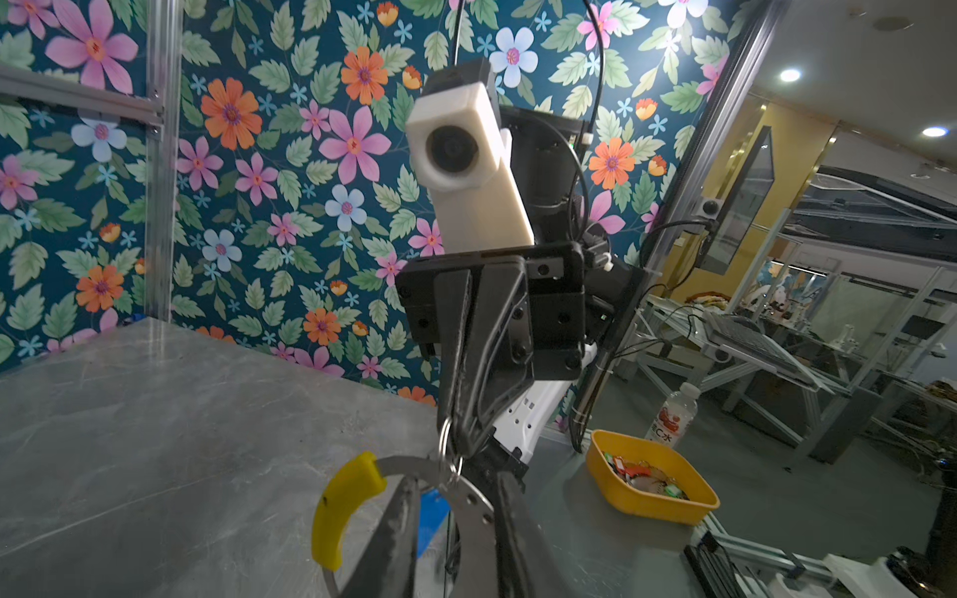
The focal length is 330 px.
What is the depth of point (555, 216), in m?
0.277
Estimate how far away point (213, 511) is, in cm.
43.1
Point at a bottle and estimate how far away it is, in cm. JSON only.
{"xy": [679, 409], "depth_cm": 80.9}
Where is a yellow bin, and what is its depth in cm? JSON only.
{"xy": [633, 501], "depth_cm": 62.9}
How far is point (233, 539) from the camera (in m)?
0.410
